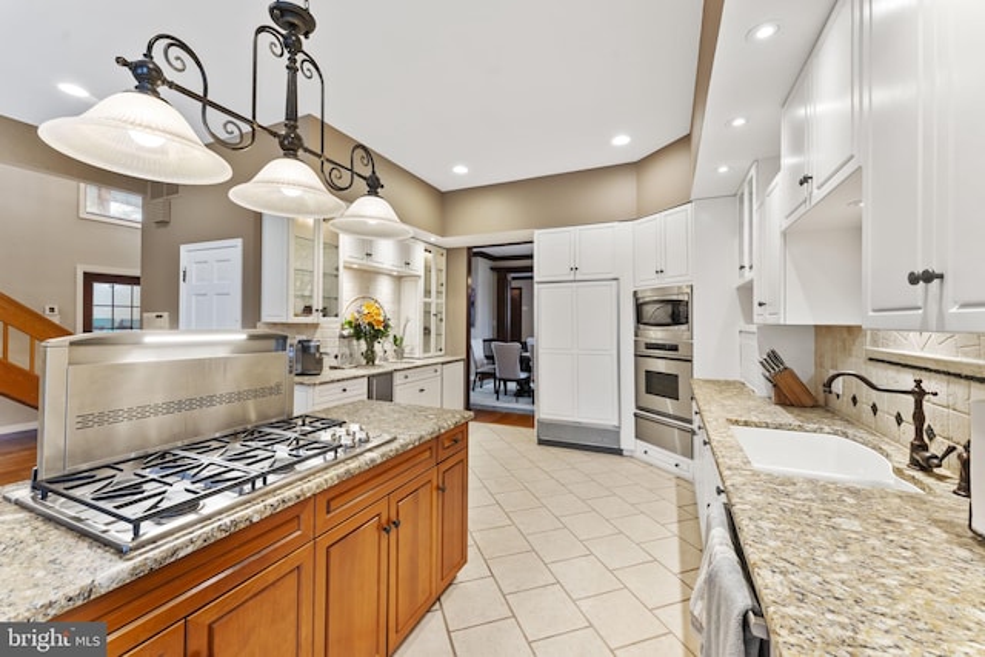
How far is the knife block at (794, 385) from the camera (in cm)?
221.1
